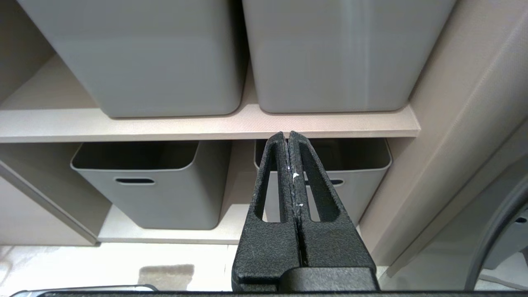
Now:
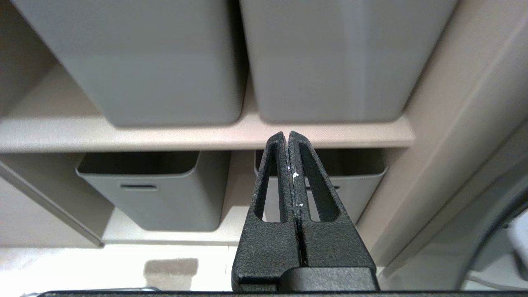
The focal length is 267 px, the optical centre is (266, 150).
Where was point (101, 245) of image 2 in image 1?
[97, 243]
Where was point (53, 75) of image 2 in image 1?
[50, 65]
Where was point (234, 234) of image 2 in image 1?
[233, 232]
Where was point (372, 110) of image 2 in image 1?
[376, 98]
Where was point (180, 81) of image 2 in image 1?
[176, 67]
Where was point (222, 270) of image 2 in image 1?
[221, 270]
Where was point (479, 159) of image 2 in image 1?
[489, 148]
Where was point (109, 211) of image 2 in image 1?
[106, 208]
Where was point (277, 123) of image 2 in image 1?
[278, 113]
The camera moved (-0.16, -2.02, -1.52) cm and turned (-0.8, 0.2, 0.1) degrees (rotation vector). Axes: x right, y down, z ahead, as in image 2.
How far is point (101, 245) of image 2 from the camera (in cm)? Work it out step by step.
Match in image 1: (97, 243)
Lens distortion: small
Corrected for the turn = (97, 243) rotated by (0.8, -0.2, -0.1) degrees = (97, 239)
Shift in y = 239 - 245 = -6 px, too small to triangulate
Estimated depth ~ 75.1 cm
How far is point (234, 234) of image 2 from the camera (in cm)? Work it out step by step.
Match in image 1: (233, 232)
Lens distortion: small
Corrected for the turn = (233, 232) rotated by (0.8, -0.2, -0.1) degrees = (232, 228)
Shift in y = 228 - 234 = -6 px, too small to triangulate
Estimated depth ~ 73.6 cm
